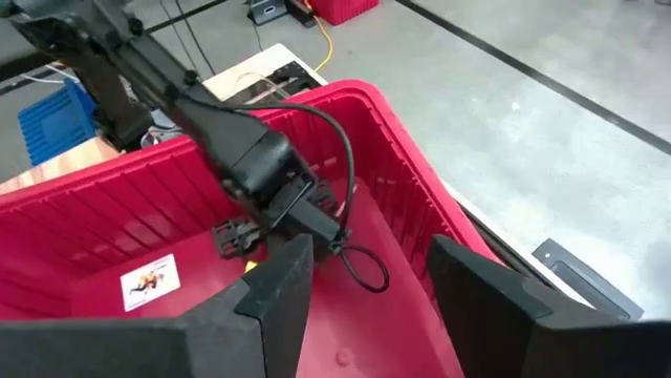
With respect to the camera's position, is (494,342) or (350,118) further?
(350,118)

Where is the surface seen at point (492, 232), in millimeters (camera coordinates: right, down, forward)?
(232, 66, 523)

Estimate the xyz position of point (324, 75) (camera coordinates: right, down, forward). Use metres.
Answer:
(-0.100, -0.671, 1.993)

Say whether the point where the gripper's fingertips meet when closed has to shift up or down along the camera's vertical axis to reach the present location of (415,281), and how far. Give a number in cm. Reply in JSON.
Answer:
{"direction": "down", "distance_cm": 10.8}

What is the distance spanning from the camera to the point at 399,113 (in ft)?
5.90

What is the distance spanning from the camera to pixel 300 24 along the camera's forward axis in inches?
89.61

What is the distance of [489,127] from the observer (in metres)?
1.72

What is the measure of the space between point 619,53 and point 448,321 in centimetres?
258.8

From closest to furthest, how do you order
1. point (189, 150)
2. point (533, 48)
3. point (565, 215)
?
point (189, 150), point (565, 215), point (533, 48)

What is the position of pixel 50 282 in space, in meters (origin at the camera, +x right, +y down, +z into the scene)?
(-0.393, 0.126, 0.455)

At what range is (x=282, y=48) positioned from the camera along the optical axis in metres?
0.86

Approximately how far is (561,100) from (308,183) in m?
1.91

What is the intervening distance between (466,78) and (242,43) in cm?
141.5

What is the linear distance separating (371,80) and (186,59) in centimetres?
119.0

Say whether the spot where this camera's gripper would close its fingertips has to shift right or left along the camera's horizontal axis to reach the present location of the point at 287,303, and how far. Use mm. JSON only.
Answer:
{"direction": "left", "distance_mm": 22}

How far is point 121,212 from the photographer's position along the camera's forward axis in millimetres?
426

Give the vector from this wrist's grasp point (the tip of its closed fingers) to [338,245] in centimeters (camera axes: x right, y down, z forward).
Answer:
(-1.4, 4.2, 26.6)

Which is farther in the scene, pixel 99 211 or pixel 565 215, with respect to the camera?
pixel 565 215

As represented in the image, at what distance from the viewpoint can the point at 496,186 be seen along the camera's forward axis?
5.018ft

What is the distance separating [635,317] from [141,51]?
0.99 metres

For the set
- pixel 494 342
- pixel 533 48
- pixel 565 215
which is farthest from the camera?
pixel 533 48

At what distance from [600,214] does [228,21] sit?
2.46m

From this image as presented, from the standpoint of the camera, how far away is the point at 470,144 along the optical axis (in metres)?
1.67

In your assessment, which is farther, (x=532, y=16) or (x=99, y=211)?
(x=532, y=16)

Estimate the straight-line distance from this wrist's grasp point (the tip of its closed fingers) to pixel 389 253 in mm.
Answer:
392

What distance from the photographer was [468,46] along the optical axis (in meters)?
2.06

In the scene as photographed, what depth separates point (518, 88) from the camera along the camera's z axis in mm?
1850
